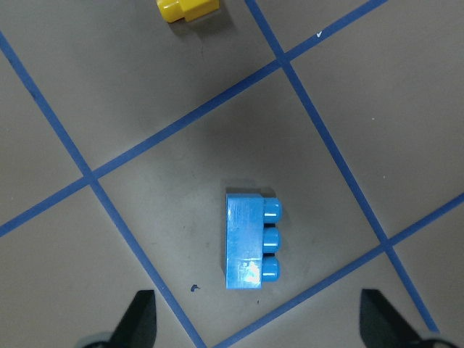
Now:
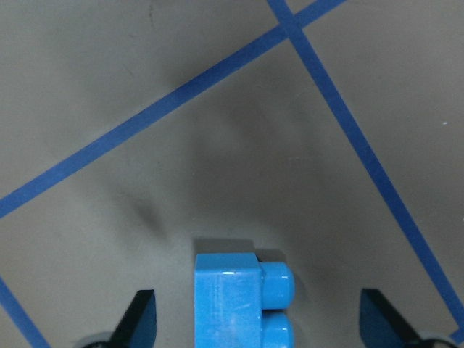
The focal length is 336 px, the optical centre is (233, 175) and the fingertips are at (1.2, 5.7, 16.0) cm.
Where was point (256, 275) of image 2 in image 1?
[260, 202]
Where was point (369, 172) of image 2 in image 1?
[327, 147]
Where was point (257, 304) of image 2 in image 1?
[261, 220]
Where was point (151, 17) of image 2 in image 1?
[202, 53]
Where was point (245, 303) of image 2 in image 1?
[254, 219]
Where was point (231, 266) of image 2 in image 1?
[247, 197]
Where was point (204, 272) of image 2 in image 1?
[232, 200]
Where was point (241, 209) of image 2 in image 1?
[251, 167]
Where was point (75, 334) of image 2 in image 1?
[155, 239]
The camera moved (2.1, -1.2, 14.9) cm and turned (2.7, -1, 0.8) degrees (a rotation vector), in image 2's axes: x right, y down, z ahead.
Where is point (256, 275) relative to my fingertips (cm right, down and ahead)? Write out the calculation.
Match in image 1: (260, 202)
Lens distortion: small
Without the rotation = (260, 202) rotated by (-2.7, 1, -0.8) degrees = (267, 218)
Disparity in y = 218 - 275 = -57 px
Pixels from centre = 218 - 175 = 43 px
Depth = (focal length * move down - pixels from centre * move ahead) / disparity = (336 * (-1.2) - 43 * 14.9) / (-57) = (-403.2 - 640.7) / (-57) = -1043.9 / (-57) = 18.3 cm
Right of the camera = (x - centre x) * depth / focal length = (256 - 233) * 18.3 / 336 = 1.3 cm
Down from the camera = (y - centre y) * depth / focal length = (275 - 175) * 18.3 / 336 = 5.4 cm
From the fingertips = (right, down, depth) - fingertips = (1.3, 5.4, 18.3) - (1.2, 5.7, 16.0) = (0.1, -0.3, 2.3) cm
Between the fingers? no
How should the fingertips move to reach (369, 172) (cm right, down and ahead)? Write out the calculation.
Match in image 1: (327, 147)
Lens distortion: small
Without the rotation = (327, 147) rotated by (-2.7, 1, -0.8) degrees = (333, 161)
Disparity in x = 333 - 369 = -36 px
Pixels from centre = 333 - 233 = 100 px
Depth = (focal length * move right - pixels from centre * move ahead) / disparity = (336 * 2.1 - 100 * 14.9) / (-36) = (705.6 - 1490) / (-36) = -784.4 / (-36) = 21.8 cm
Right of the camera = (x - centre x) * depth / focal length = (369 - 233) * 21.8 / 336 = 8.8 cm
Down from the camera = (y - centre y) * depth / focal length = (172 - 175) * 21.8 / 336 = -0.2 cm
From the fingertips = (right, down, depth) - fingertips = (8.8, -0.2, 21.8) - (1.2, 5.7, 16.0) = (7.6, -5.9, 5.8) cm
Between the fingers? no
